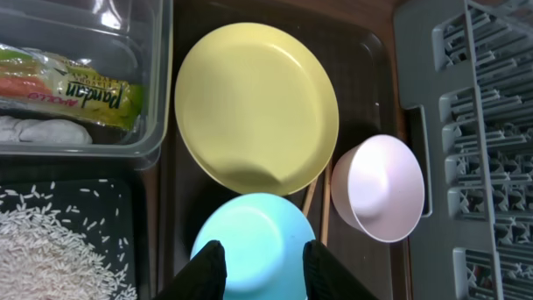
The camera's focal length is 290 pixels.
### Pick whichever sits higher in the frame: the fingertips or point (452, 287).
The fingertips

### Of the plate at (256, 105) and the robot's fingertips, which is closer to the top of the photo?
The plate at (256, 105)

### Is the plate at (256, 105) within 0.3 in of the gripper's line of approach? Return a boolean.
False

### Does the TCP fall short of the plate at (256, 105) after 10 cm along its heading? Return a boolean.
True

